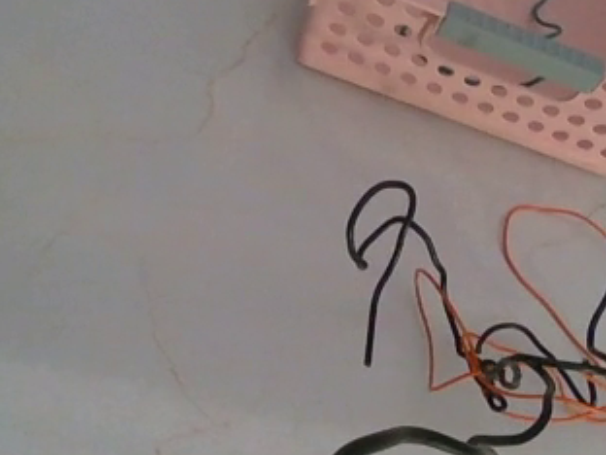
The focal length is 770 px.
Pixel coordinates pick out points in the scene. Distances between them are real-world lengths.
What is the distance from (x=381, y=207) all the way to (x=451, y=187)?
43 mm

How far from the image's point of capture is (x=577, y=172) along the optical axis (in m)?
0.428

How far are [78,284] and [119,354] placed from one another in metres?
0.036

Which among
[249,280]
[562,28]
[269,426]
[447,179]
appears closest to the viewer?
[269,426]

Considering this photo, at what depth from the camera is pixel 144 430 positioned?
309 mm

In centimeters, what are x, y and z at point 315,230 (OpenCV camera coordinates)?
(0.6, 0.2, 37.1)

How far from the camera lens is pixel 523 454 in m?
0.344

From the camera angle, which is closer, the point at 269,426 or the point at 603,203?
the point at 269,426

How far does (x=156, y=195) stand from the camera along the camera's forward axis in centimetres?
35.9

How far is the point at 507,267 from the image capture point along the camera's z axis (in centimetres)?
38.8

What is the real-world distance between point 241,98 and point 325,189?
0.214 feet

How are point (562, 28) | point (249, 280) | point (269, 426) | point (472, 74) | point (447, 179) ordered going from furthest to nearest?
1. point (562, 28)
2. point (447, 179)
3. point (472, 74)
4. point (249, 280)
5. point (269, 426)

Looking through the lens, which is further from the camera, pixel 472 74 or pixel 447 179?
pixel 447 179

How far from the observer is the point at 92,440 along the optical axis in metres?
0.303

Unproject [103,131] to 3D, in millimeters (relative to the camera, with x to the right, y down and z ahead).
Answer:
(-95, -46, 367)

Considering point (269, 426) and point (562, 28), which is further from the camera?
point (562, 28)

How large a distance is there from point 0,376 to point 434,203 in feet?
0.726

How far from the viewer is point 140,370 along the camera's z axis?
0.320 m

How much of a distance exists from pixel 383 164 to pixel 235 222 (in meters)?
0.087

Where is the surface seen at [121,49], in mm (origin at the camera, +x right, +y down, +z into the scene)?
(-92, -90, 391)

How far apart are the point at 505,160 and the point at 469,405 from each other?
14.2 centimetres

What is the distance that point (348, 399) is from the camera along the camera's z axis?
33.6 centimetres

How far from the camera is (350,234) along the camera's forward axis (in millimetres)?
373
